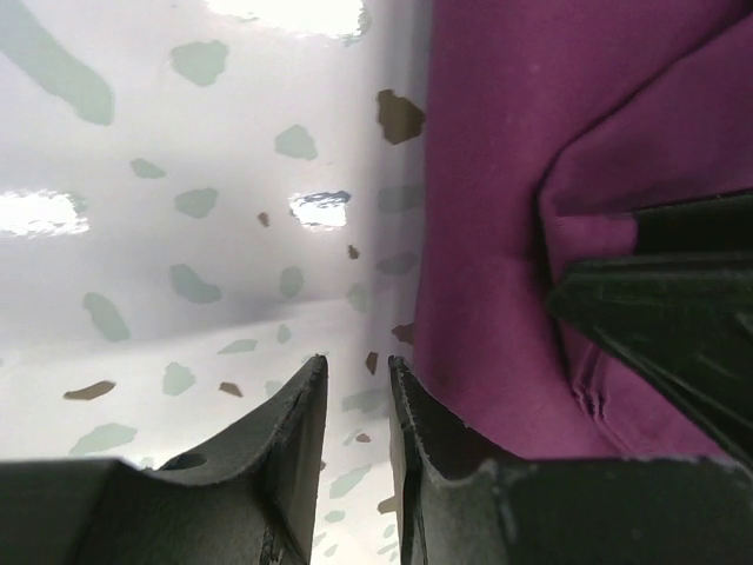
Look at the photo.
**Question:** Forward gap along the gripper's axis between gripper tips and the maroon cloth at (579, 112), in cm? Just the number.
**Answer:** 3.0

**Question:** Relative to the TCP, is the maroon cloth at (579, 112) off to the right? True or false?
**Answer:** true

